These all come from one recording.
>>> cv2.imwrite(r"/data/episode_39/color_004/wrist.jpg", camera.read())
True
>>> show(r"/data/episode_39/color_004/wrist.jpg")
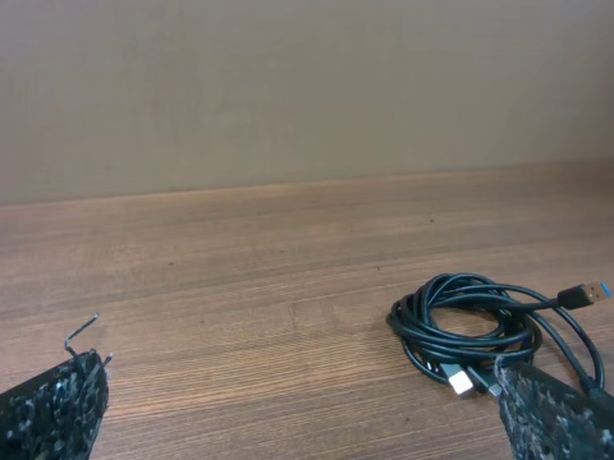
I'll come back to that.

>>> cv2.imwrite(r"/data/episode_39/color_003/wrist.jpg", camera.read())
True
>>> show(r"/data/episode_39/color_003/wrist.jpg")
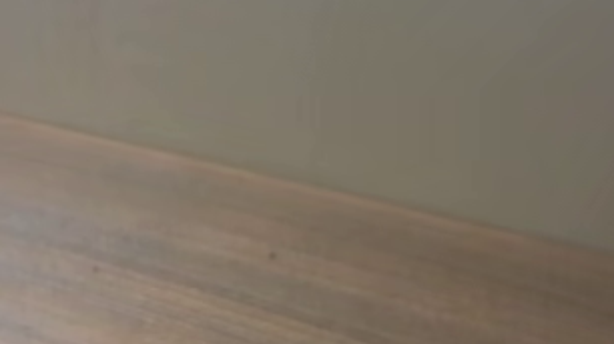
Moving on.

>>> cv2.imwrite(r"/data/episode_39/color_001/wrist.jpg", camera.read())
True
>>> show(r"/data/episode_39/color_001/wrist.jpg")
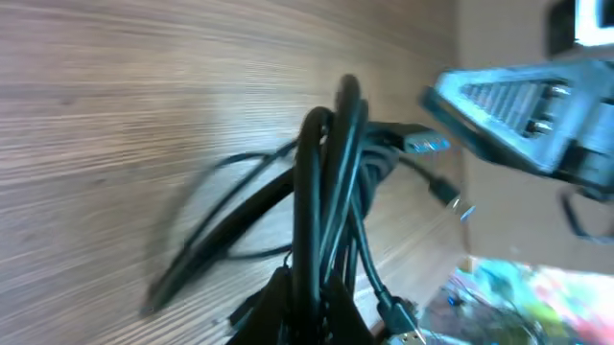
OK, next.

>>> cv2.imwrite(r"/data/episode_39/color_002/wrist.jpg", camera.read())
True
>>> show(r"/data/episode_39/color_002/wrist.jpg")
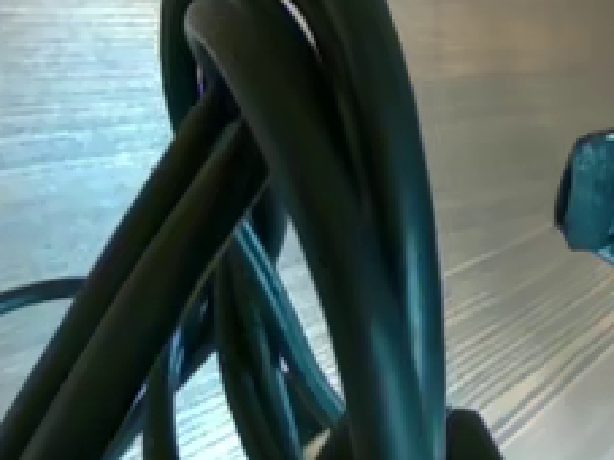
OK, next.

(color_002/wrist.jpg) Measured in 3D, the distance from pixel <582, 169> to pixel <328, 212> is 7 cm.
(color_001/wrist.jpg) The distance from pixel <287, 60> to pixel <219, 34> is 9 cm.
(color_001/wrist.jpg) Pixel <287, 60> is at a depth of 36 cm.
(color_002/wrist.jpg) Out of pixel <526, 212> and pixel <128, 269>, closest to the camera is pixel <128, 269>.
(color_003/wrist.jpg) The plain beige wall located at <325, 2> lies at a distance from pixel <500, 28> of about 16 cm.
